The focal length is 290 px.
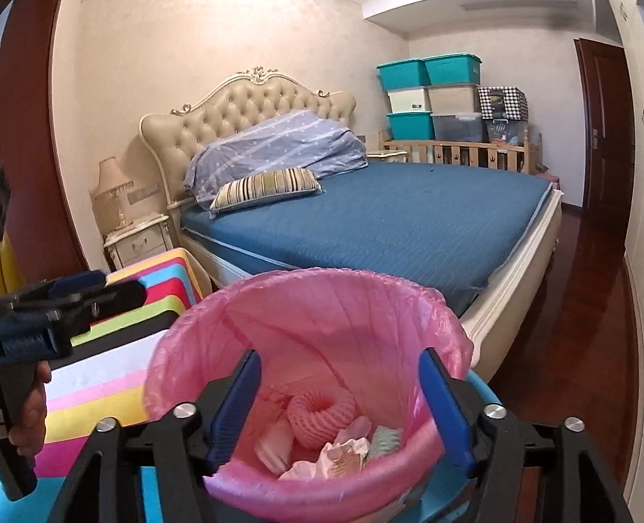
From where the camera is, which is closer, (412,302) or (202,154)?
(412,302)

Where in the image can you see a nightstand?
(139, 243)

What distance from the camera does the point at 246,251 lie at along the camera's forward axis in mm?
1055

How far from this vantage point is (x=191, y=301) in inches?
16.20

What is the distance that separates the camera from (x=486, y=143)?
2.273 m

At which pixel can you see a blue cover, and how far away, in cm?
[408,217], 89.0 cm

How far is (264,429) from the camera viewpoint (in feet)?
0.947

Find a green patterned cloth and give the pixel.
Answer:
(387, 441)

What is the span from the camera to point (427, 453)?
10.7 centimetres

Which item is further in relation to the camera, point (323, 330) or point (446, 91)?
point (446, 91)

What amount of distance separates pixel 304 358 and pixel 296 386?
39 mm

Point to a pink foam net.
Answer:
(322,416)

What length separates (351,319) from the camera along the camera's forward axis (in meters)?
0.297

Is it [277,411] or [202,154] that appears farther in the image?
[202,154]

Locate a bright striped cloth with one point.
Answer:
(104, 395)

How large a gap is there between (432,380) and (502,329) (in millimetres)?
626

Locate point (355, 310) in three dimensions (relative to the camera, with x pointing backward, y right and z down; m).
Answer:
(-0.290, 0.034, 0.050)

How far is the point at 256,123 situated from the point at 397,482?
2429mm

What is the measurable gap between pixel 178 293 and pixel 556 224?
1.697 m

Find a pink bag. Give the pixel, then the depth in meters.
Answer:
[319, 275], 0.294 meters

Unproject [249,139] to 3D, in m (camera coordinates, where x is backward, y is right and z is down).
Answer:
(-1.710, -0.472, -0.789)

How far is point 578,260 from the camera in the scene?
60.83 inches

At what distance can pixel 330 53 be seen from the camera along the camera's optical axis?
97.66 inches
